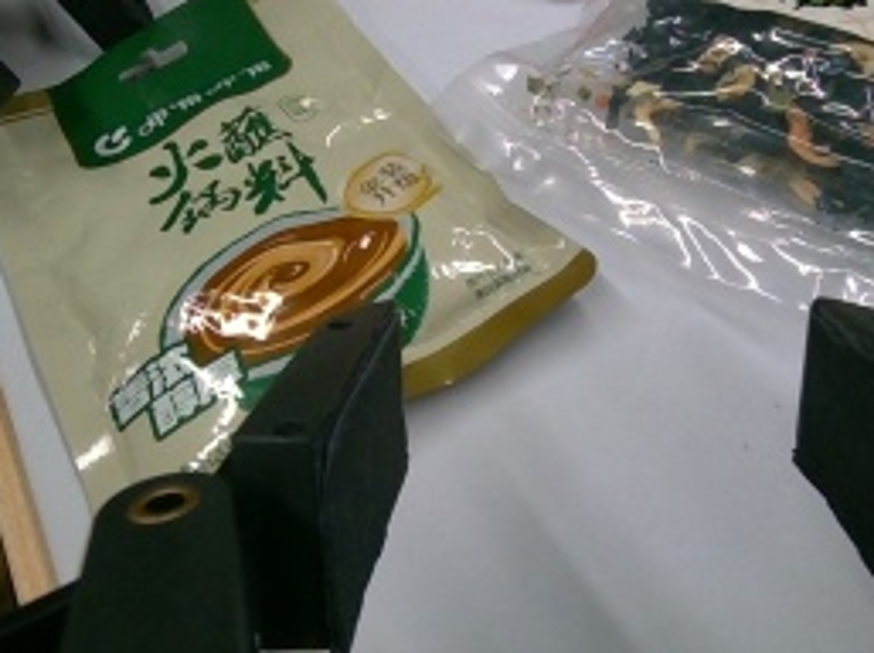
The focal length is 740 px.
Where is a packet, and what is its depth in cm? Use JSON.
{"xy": [243, 232], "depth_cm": 19.8}
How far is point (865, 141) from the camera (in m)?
0.192
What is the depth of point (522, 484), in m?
0.167
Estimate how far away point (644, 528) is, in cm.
15.9
